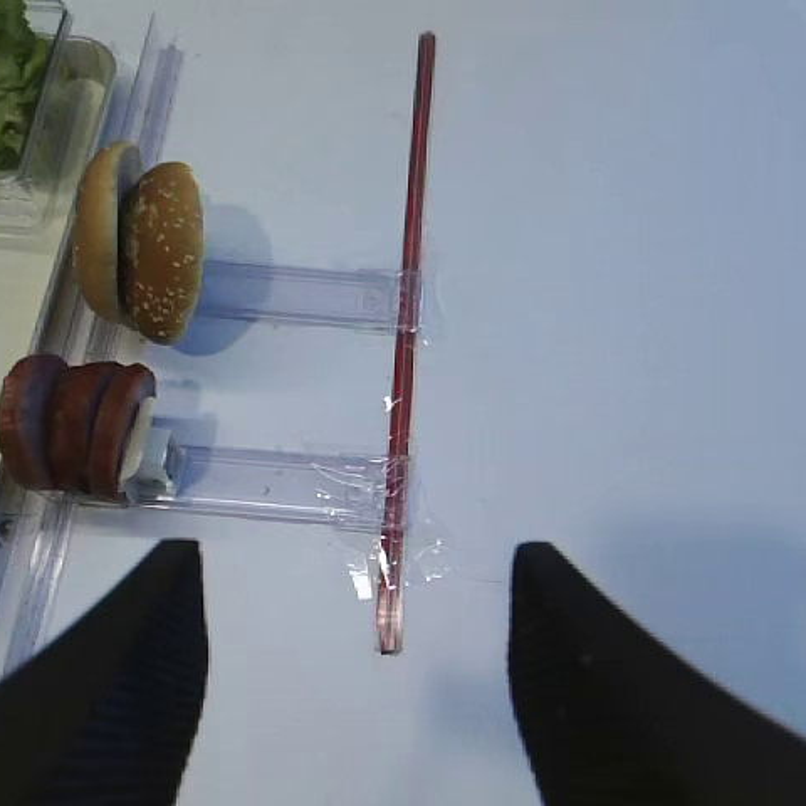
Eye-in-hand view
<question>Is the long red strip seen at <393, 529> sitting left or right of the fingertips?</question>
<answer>right</answer>
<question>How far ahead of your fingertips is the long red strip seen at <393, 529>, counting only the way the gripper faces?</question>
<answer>about 252 millimetres</answer>
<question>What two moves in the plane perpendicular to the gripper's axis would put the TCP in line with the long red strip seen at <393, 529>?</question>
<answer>19 millimetres right, then 146 millimetres down</answer>
